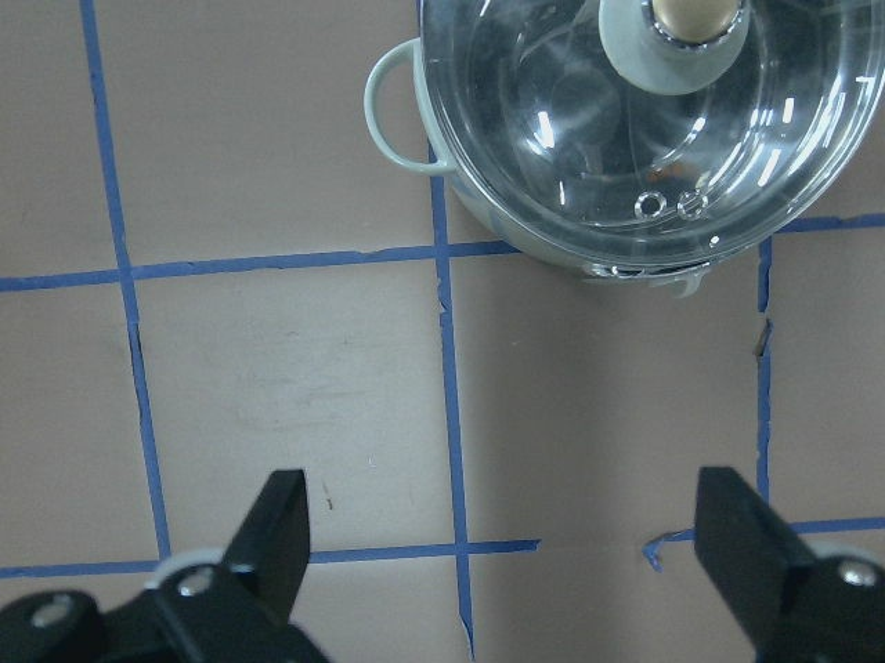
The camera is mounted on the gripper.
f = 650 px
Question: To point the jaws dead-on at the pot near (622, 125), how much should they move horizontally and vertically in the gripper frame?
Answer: The gripper should go 9.1 centimeters to the right and 11.4 centimeters up.

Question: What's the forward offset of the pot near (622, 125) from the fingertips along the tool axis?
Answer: About 29.1 centimeters along the axis.

